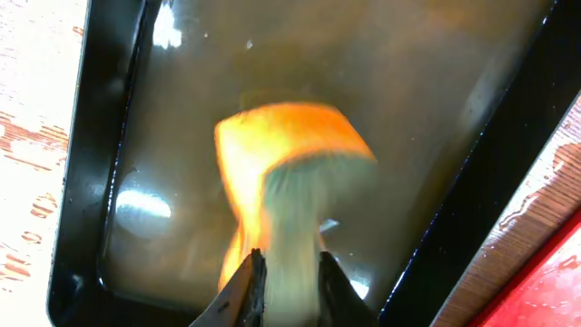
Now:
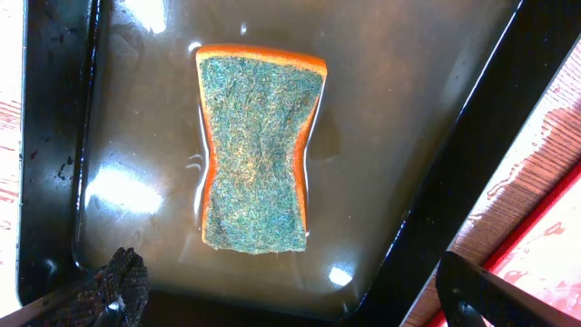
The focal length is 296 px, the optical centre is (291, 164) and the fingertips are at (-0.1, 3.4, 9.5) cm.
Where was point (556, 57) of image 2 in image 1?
[564, 101]
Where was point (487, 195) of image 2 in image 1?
[499, 226]
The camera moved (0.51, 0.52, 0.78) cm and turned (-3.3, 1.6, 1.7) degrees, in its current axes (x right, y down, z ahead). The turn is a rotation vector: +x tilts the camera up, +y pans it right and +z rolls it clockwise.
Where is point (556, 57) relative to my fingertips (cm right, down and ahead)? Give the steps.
Match in image 1: (564, 101)
Lens distortion: small
Corrected for the turn = (564, 101) rotated by (3.3, -1.6, -1.7) degrees = (551, 77)
Disparity in y = 77 - 57 = 20 px
Pixels from centre = 77 - 164 = -87 px
Depth = (focal length * move down - pixels from centre * move ahead) / disparity = (296 * 0.52 - (-87) * 0.78) / 20 = (153.92 - (-67.86)) / 20 = 221.78 / 20 = 11.1 cm
Right of the camera ~ 10.1 cm
Down from the camera ~ -4.1 cm
Offset = (right, down, depth) - fingertips = (10.1, -4.1, 11.1) - (-0.1, 3.4, 9.5) = (10.2, -7.5, 1.6) cm
Between the fingers? no
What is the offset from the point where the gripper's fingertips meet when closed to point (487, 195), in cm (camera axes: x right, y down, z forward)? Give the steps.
Match in image 1: (499, 226)
Lens distortion: small
Corrected for the turn = (499, 226) rotated by (3.3, -1.6, -1.7) degrees = (486, 202)
Disparity in y = 202 - 195 = 7 px, too small to triangulate
Depth ~ 18.4 cm
Right of the camera ~ 12.4 cm
Down from the camera ~ 2.0 cm
Offset = (right, down, depth) - fingertips = (12.4, 2.0, 18.4) - (-0.1, 3.4, 9.5) = (12.5, -1.4, 8.9) cm
Between the fingers? no
